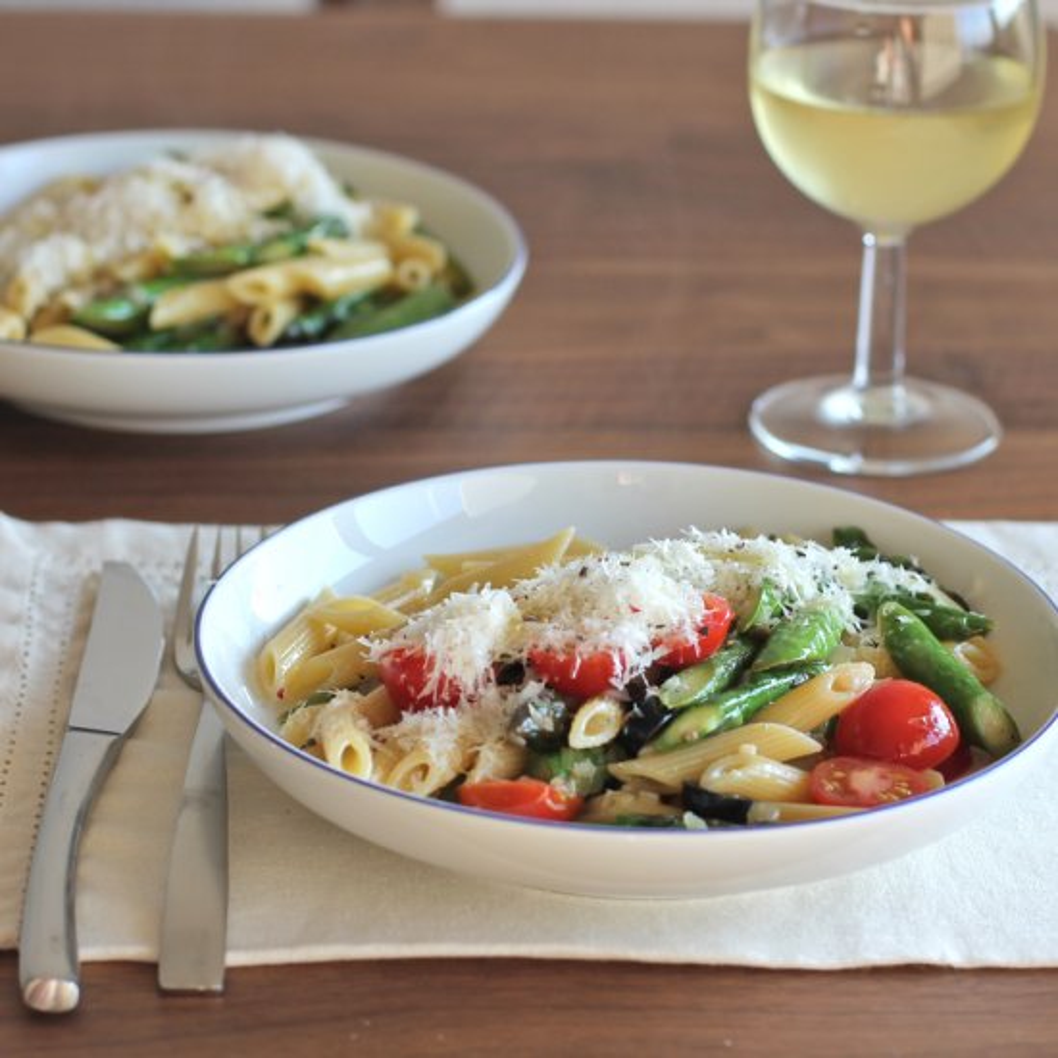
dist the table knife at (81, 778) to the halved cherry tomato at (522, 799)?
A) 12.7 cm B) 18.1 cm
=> A)
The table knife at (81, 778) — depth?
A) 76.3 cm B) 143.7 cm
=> A)
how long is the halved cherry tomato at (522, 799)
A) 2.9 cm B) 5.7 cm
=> A)
